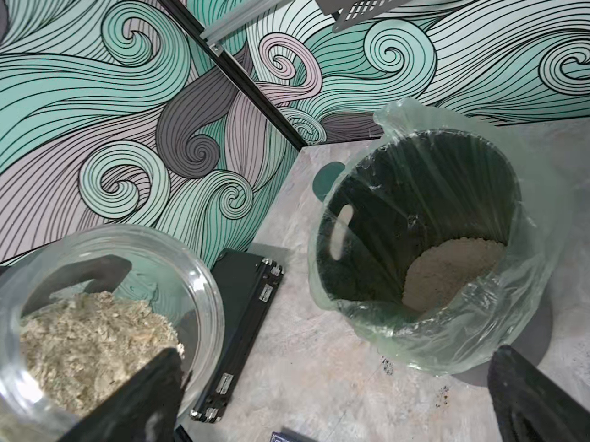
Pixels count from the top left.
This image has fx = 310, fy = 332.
The correct sideways move for the gripper to line up with the oatmeal is to the left.
Looking at the open jar, you'd find the gripper off to the right in this shot.
